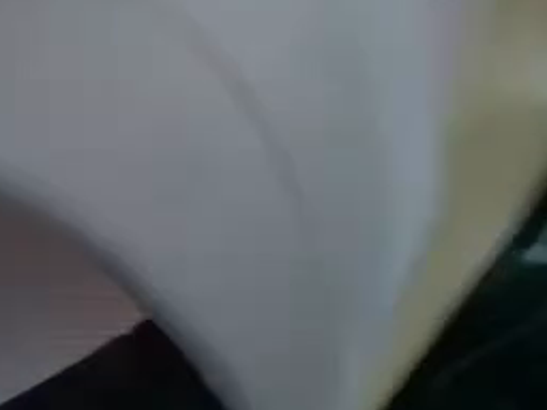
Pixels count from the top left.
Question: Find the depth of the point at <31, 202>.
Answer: approx. 13.6 centimeters

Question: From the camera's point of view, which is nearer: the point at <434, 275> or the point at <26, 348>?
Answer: the point at <26, 348>

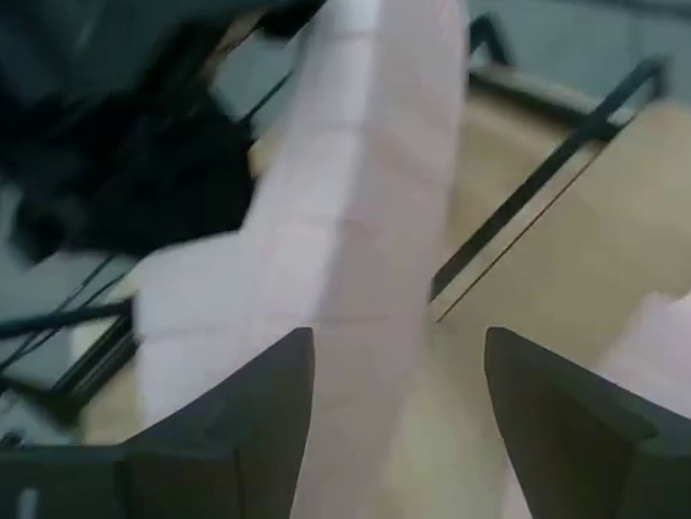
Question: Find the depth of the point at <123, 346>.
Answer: approx. 71.4 centimeters

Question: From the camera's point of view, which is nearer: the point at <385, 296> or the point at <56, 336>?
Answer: the point at <385, 296>

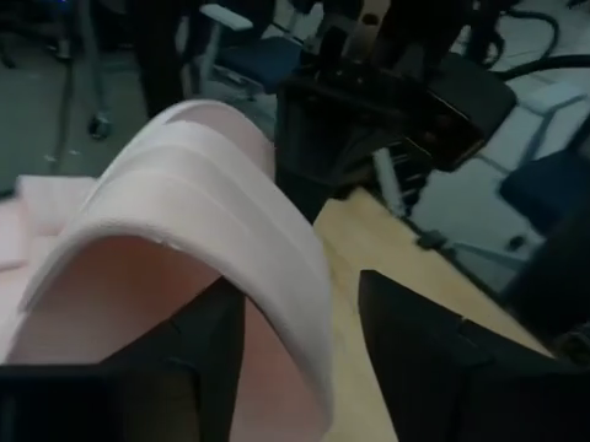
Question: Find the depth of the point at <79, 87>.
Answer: approx. 250.8 centimeters

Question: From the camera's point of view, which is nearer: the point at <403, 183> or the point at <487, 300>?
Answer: the point at <487, 300>

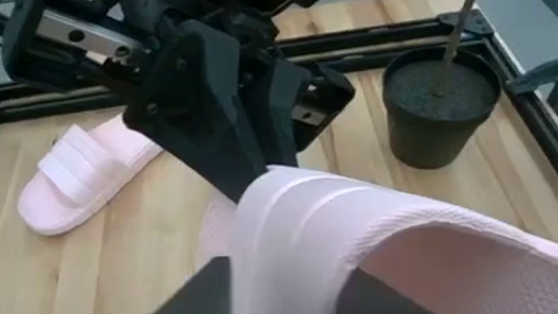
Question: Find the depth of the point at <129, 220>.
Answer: approx. 54.3 centimeters

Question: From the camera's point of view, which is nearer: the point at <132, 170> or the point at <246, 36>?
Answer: the point at <246, 36>

